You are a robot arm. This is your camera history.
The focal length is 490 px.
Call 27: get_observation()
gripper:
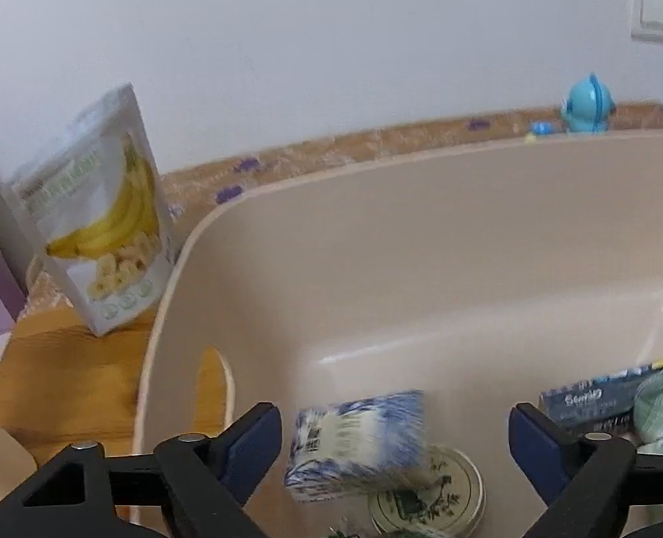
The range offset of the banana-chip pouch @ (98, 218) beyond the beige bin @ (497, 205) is 0.076 meters.
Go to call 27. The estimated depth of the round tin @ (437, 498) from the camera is 0.193 meters.
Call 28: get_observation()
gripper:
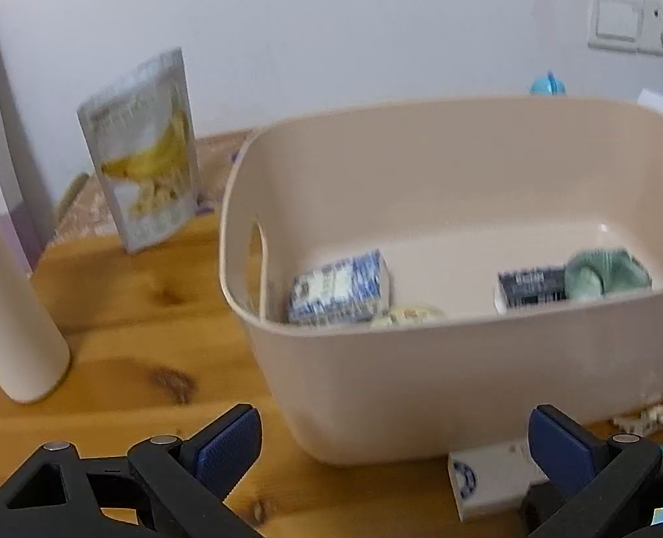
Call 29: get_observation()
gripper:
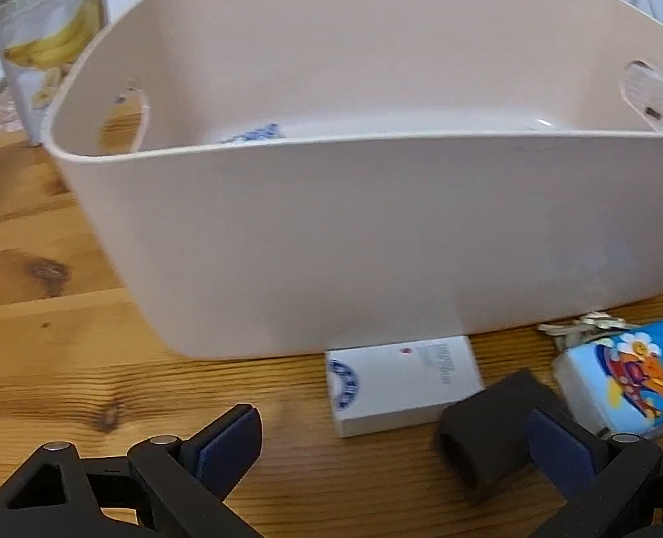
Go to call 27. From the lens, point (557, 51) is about 0.461 meters away.
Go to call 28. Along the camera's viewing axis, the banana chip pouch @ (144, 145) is 0.389 meters out.
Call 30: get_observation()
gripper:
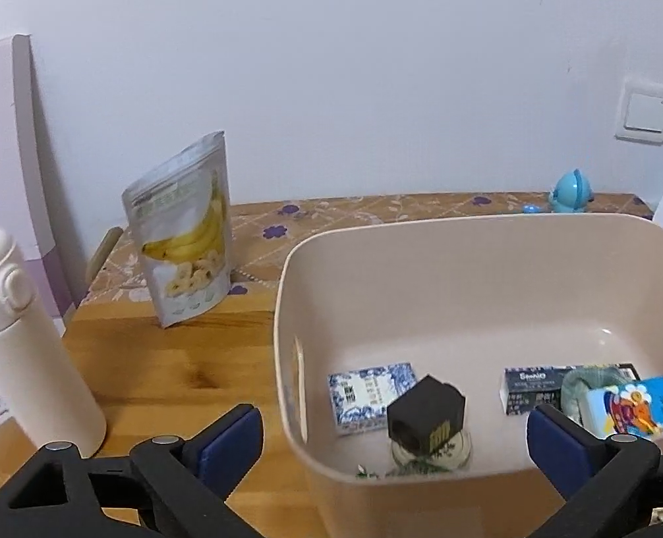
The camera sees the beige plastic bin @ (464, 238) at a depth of 0.346 meters.
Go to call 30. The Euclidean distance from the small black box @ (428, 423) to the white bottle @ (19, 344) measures 0.257 meters.
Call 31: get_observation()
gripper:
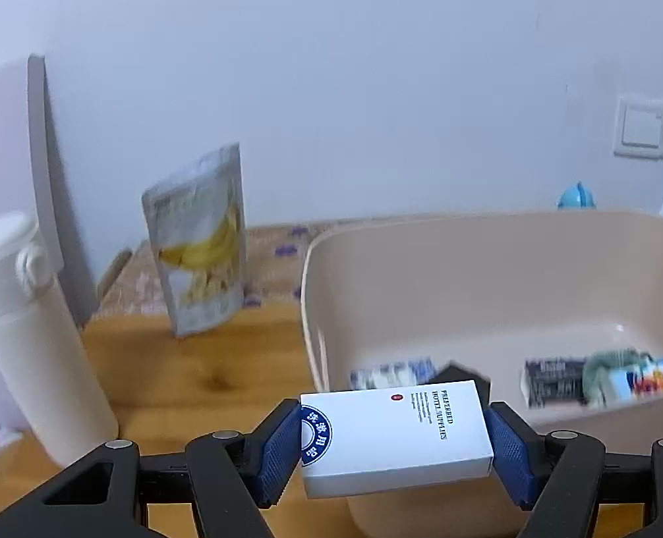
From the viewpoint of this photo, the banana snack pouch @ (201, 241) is 0.430 meters away.
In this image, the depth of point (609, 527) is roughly 0.226 meters.
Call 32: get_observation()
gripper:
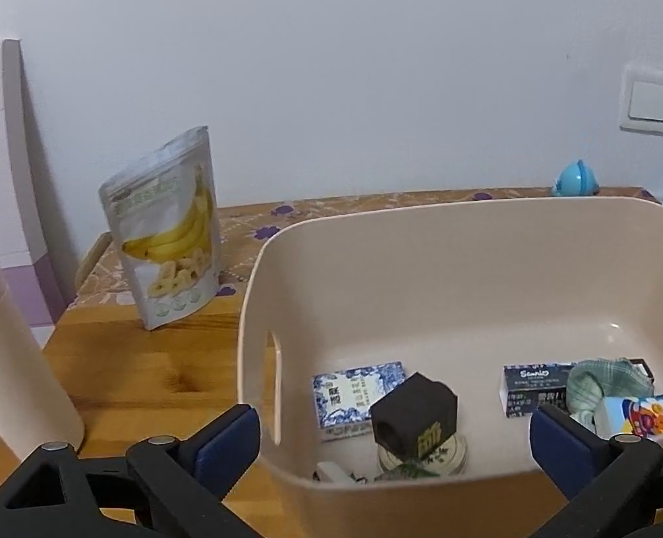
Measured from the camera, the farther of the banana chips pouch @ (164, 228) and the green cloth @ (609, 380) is the banana chips pouch.
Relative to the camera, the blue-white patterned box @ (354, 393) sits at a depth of 0.310 meters.
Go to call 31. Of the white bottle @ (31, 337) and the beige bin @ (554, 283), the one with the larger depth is the beige bin.
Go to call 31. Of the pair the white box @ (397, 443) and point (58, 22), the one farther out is point (58, 22).
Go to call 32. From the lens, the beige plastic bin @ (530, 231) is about 0.322 meters away.
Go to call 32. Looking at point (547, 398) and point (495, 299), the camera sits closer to point (547, 398).
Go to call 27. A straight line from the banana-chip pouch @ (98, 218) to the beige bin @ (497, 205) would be 0.260 meters long.
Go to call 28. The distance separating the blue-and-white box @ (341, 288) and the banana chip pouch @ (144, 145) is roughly 0.222 meters.
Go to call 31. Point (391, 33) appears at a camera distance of 0.547 meters.
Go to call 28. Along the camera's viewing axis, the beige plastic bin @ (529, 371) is 0.179 meters out.
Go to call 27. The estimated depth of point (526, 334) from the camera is 0.273 meters.
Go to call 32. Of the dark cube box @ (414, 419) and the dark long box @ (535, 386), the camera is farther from the dark long box.
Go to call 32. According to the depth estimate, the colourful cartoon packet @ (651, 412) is 0.229 meters from the camera.
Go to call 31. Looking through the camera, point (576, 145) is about 0.609 meters away.
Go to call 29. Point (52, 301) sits 0.242 meters from the camera.
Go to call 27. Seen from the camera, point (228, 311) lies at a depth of 0.231 meters.
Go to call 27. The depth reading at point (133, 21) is 0.425 meters.
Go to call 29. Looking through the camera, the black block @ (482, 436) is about 0.148 meters away.
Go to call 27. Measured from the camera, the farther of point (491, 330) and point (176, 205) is point (176, 205).
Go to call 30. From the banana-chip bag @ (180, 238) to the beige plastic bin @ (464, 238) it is 0.241 meters.
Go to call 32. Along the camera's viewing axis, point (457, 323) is 0.359 meters out.
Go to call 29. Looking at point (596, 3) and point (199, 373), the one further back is point (596, 3).
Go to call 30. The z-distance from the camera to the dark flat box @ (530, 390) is 0.323 meters.
